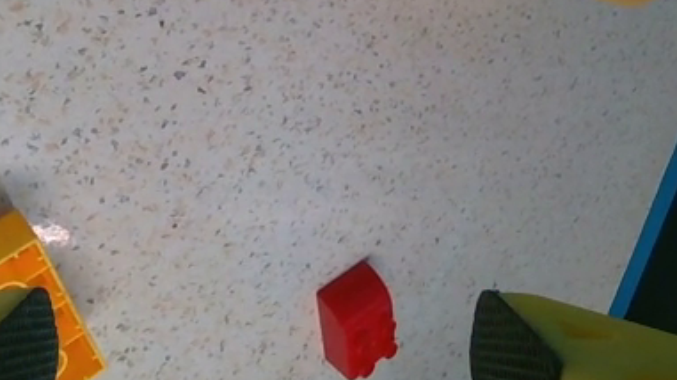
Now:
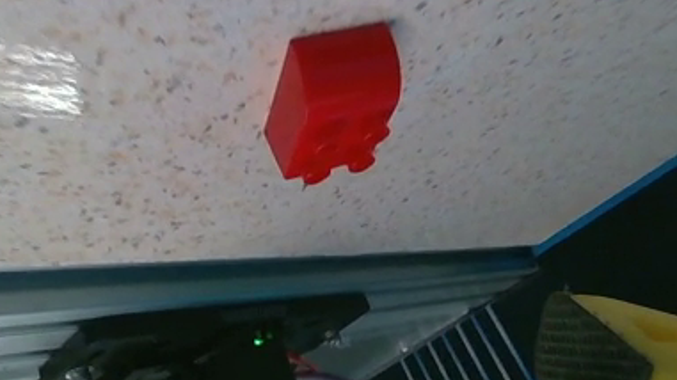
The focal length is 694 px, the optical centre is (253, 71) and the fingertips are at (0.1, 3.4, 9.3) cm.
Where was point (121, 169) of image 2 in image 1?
out of view
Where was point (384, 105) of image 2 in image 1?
[385, 307]
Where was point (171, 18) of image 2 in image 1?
[250, 308]
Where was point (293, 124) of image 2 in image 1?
[340, 344]
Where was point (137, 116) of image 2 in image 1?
[250, 376]
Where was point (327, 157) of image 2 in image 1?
[368, 354]
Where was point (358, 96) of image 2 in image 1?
[368, 309]
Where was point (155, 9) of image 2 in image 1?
[241, 306]
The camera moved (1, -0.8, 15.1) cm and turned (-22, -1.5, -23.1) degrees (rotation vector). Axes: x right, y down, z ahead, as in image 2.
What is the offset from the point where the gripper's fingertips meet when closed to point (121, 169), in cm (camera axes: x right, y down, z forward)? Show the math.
Match in image 1: out of view, so can't triangulate
Depth: about 21.8 cm
Right of the camera = (x - centre x) * depth / focal length = (121 - 253) * 21.8 / 694 = -4.1 cm
Down from the camera = (y - centre y) * depth / focal length = (169 - 71) * 21.8 / 694 = 3.1 cm
Offset = (right, down, depth) - fingertips = (-4.1, 3.1, 21.8) - (0.1, 3.4, 9.3) = (-4.2, -0.3, 12.5) cm
Between the fingers? no
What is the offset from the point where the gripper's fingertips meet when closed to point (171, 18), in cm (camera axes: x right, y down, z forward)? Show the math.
Match in image 1: (250, 308)
Lens distortion: small
Without the rotation = (250, 308) rotated by (22, 1.5, 23.1) degrees = (231, 24)
Shift in x = 231 - 171 = 60 px
Pixels from centre = 231 - 253 = -22 px
Depth = (focal length * move right - pixels from centre * move ahead) / shift = (694 * 1 - (-22) * 15.1) / 60 = (694 - (-332.2)) / 60 = 1026.2 / 60 = 17.1 cm
Right of the camera = (x - centre x) * depth / focal length = (171 - 253) * 17.1 / 694 = -2.0 cm
Down from the camera = (y - centre y) * depth / focal length = (18 - 71) * 17.1 / 694 = -1.3 cm
Offset = (right, down, depth) - fingertips = (-2.0, -1.3, 17.1) - (0.1, 3.4, 9.3) = (-2.1, -4.7, 7.8) cm
Between the fingers? no
